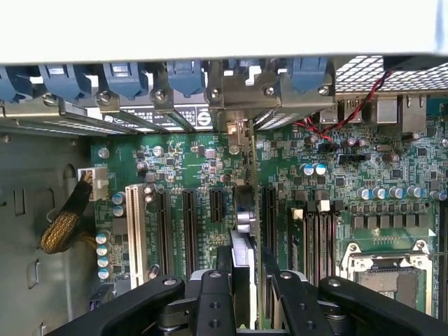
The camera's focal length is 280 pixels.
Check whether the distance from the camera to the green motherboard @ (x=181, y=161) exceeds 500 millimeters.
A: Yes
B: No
B: No

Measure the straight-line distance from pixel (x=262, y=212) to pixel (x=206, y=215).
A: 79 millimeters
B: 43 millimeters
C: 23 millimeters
B: 43 millimeters

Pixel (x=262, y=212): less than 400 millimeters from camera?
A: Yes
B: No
A: Yes

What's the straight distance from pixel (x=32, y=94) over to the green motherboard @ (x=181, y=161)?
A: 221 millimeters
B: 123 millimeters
B: 123 millimeters

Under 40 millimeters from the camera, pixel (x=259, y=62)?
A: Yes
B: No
B: No

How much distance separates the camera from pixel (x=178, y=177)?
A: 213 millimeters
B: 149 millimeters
A: 213 millimeters

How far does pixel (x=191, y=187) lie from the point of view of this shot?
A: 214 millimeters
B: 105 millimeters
A: 214 millimeters

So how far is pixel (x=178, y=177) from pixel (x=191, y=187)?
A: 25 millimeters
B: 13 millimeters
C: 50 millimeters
B: 13 millimeters

